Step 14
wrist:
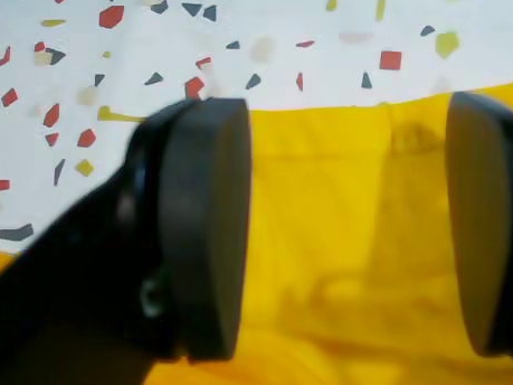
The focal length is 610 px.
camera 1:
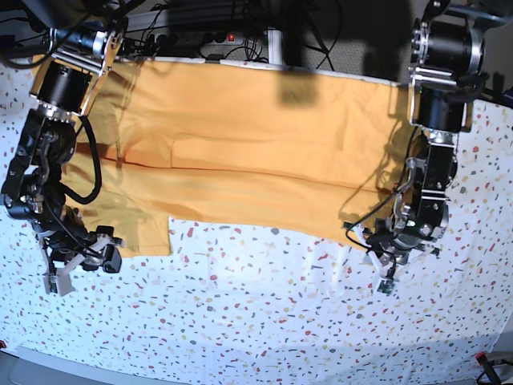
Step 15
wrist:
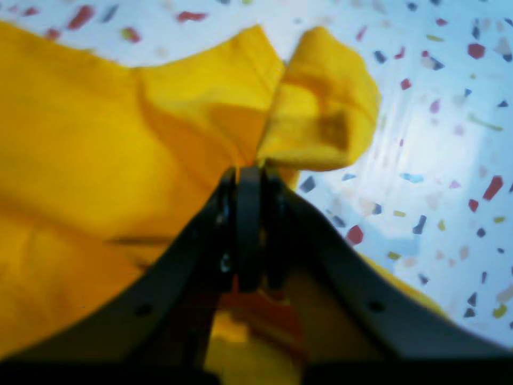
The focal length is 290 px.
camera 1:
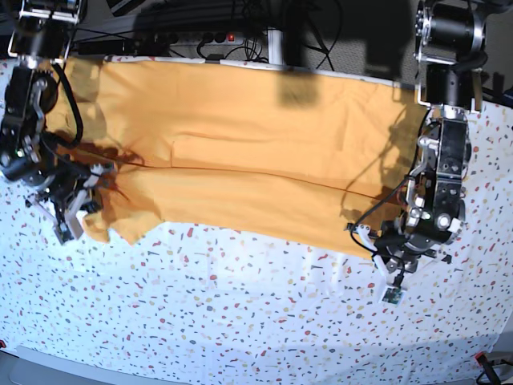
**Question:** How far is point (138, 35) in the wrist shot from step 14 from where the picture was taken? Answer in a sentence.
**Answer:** The distance from the camera to point (138, 35) in the wrist shot from step 14 is 29.8 cm.

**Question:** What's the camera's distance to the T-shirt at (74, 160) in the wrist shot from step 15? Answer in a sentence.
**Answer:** By my estimate, the T-shirt at (74, 160) in the wrist shot from step 15 is 17.0 cm from the camera.

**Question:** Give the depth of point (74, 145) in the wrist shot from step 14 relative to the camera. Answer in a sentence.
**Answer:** The estimated depth of point (74, 145) in the wrist shot from step 14 from the camera is 28.9 cm.

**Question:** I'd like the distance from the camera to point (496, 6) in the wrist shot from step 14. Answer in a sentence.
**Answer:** Relative to the camera, point (496, 6) in the wrist shot from step 14 sits at a depth of 25.2 cm.

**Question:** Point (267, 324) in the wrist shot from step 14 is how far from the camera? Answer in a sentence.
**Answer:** Along the camera's viewing axis, point (267, 324) in the wrist shot from step 14 is 24.4 cm out.

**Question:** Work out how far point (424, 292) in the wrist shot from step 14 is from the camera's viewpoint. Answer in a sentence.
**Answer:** From the lens, point (424, 292) in the wrist shot from step 14 is about 23.0 cm away.

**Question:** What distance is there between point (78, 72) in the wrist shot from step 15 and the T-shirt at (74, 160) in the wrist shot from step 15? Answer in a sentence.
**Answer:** Measured in 3D, the distance from point (78, 72) in the wrist shot from step 15 to the T-shirt at (74, 160) in the wrist shot from step 15 is 5.6 cm.

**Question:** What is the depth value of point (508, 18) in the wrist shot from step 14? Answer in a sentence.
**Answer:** Looking through the camera, point (508, 18) in the wrist shot from step 14 is about 24.9 cm away.

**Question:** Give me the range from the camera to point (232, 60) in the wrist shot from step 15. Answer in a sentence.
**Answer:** The range from the camera to point (232, 60) in the wrist shot from step 15 is 19.7 cm.

